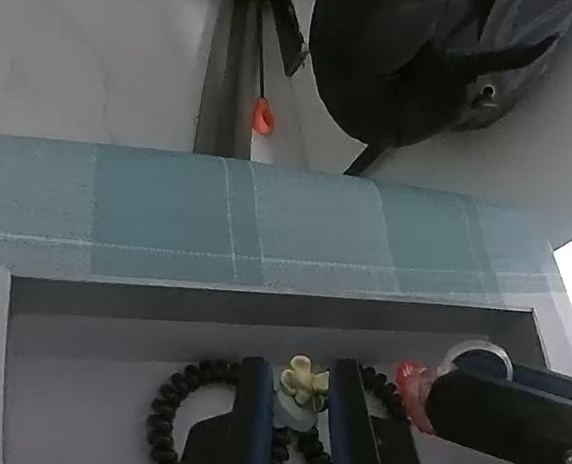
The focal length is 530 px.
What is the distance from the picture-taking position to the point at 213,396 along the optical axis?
18.0 cm

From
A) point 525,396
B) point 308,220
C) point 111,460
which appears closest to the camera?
point 525,396

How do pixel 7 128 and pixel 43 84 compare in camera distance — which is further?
pixel 43 84

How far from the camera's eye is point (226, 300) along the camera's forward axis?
143 mm

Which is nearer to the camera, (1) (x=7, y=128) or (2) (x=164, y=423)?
(2) (x=164, y=423)

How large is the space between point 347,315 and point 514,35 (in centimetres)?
35.5

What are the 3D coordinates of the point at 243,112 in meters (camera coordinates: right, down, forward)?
(-0.068, -0.188, 0.829)

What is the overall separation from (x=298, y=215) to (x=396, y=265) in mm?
55

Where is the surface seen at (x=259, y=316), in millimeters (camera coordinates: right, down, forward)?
(-8, 25, 156)

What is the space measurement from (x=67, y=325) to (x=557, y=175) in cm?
44.9

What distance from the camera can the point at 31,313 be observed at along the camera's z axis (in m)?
0.130

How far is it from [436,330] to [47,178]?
0.161 metres

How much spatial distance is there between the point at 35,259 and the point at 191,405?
0.077 m

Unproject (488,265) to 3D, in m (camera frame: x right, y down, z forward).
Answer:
(0.115, 0.019, 0.288)

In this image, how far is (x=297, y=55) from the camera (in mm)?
932

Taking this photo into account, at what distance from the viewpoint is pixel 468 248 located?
0.943ft

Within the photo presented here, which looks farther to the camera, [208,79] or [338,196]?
[208,79]

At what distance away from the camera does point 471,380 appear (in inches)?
4.71

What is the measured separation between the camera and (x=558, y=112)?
0.450m

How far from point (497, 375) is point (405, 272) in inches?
4.97

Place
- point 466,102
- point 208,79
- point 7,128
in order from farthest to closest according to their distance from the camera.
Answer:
point 208,79, point 7,128, point 466,102

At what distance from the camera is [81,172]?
0.204m

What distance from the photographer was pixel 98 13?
2.750ft
